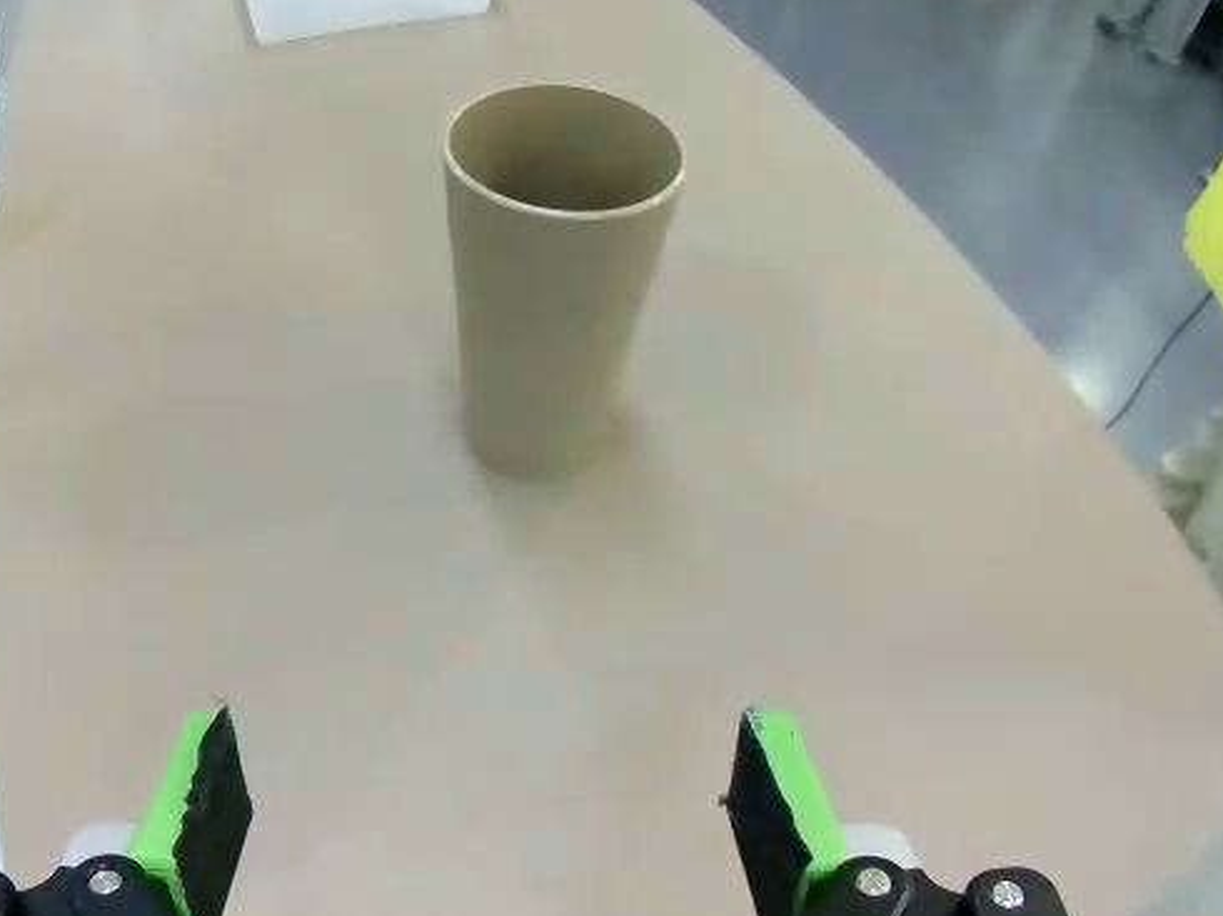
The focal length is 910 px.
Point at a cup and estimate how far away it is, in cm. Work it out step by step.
Pixel: (562, 175)
Endpoints: (455, 282), (650, 282)
Span in pixels = 650 - 455 = 195 px
Real span ≈ 7.3 cm
Depth = focal length * real span / span in pixels = 910 * 7.3 / 195 = 34.1 cm
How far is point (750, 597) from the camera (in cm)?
37.8
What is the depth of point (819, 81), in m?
2.310
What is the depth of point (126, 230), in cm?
51.1
